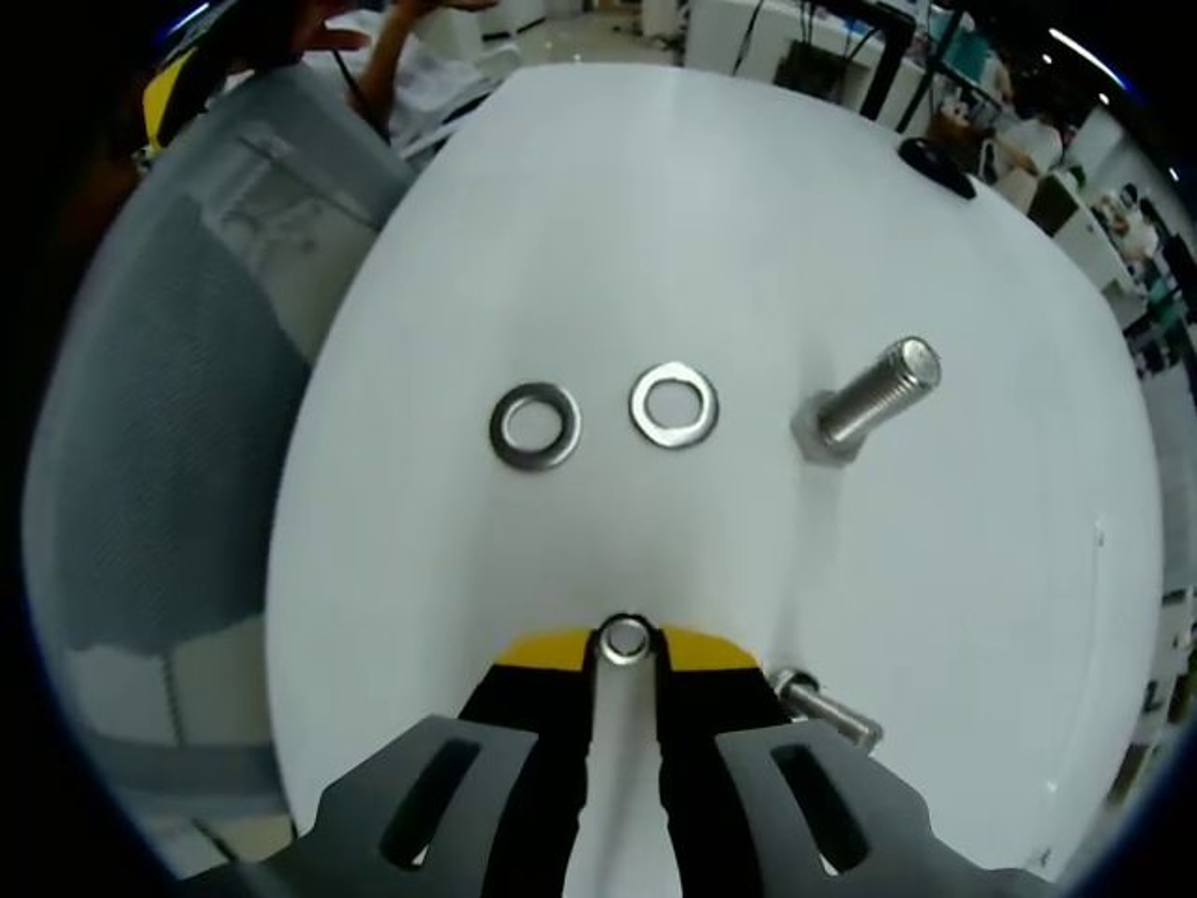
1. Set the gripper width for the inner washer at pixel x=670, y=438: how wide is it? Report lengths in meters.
That'd be about 0.035 m.
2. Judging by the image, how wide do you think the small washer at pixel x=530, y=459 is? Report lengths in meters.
I'd estimate 0.035 m.
